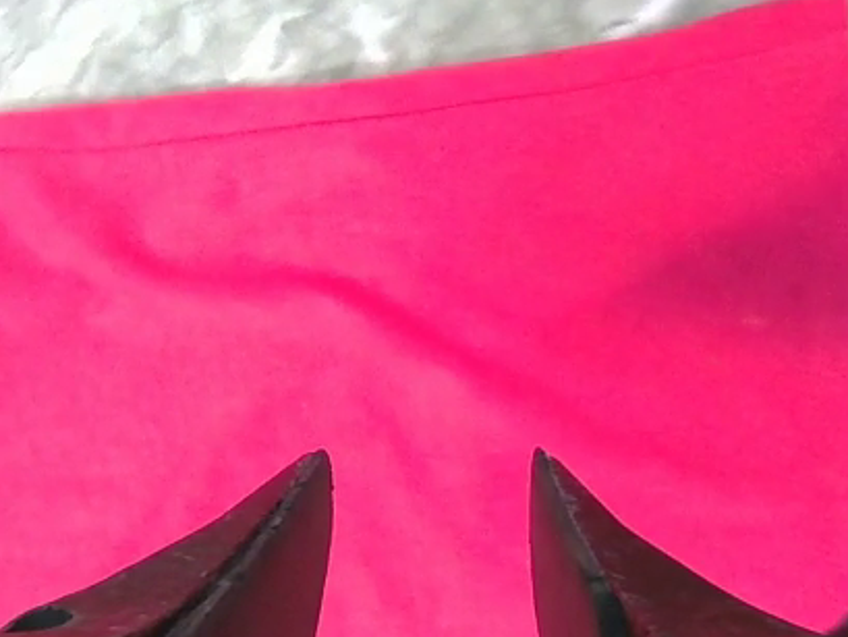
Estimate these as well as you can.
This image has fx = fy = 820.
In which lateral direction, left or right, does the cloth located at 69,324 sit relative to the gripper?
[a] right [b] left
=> b
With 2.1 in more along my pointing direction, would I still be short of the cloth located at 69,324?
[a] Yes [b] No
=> a
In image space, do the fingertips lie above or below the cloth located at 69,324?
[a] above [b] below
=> b
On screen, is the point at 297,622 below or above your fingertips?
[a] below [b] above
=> a
